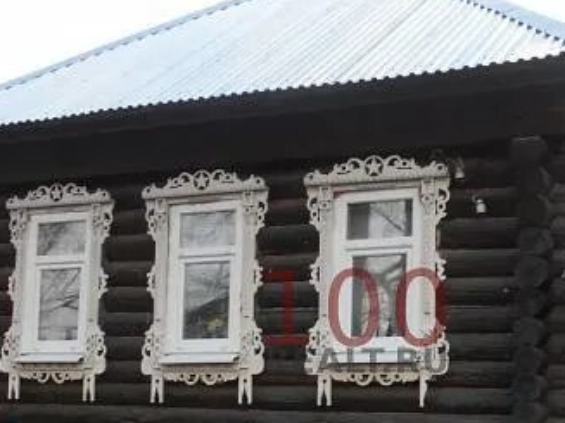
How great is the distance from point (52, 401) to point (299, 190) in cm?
315

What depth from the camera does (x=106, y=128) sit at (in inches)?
358

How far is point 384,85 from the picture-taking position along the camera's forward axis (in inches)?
302

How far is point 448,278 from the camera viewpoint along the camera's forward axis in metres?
7.74

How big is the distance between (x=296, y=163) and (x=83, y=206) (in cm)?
227

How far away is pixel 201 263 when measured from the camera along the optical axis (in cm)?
890

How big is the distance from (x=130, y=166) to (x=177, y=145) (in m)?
0.53

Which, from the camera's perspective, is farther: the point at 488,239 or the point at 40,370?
the point at 40,370

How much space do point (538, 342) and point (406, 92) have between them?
7.11ft

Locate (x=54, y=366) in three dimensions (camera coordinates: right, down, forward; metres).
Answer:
(-2.14, 1.47, 9.42)

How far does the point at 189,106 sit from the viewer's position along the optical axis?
8.49 m

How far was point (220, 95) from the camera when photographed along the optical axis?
8.32 meters

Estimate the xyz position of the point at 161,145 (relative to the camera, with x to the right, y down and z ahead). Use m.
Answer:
(-1.08, -0.58, 9.15)

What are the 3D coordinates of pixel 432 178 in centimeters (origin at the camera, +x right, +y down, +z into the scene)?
(120, -26, 790)

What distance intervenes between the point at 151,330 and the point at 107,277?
2.39 feet

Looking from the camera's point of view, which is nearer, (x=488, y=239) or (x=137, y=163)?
(x=488, y=239)

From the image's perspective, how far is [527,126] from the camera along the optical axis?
7.59 m

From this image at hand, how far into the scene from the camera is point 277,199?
859cm

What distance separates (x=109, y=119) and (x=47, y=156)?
42.6 inches

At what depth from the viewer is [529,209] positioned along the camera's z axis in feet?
24.4

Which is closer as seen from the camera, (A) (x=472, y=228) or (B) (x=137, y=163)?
(A) (x=472, y=228)
